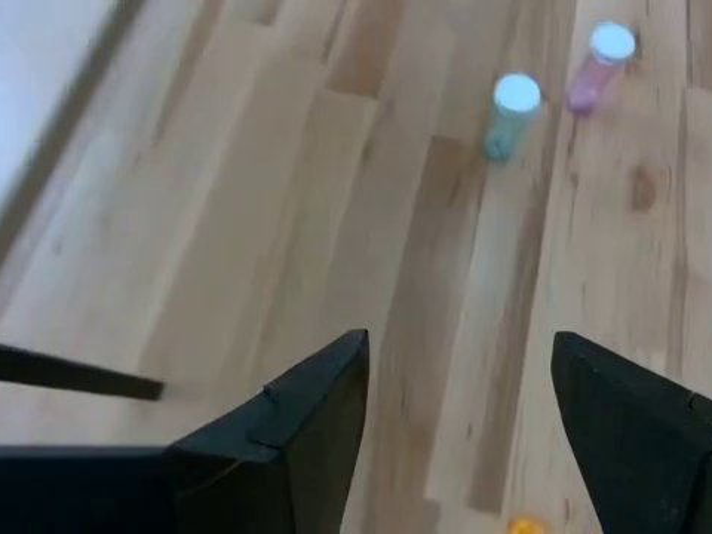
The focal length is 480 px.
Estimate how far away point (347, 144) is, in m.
0.329
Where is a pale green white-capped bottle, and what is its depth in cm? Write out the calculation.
Location: (516, 95)
Opposite edges: (492, 113), (530, 121)
Apparent size = sqrt((530 - 492)^2 + (121 - 113)^2) = 39 px
Physical size: about 2.3 cm
Distance from the camera = focal length * physical size / apparent size = 480 * 2.3 / 39 = 28.3 cm
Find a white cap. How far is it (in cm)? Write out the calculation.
Location: (611, 37)
Opposite edges: (592, 33), (632, 53)
Apparent size = sqrt((632 - 592)^2 + (53 - 33)^2) = 45 px
Physical size: about 2.7 cm
Distance from the camera = focal length * physical size / apparent size = 480 * 2.7 / 45 = 28.8 cm
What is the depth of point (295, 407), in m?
0.069
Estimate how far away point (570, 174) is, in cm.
33.2
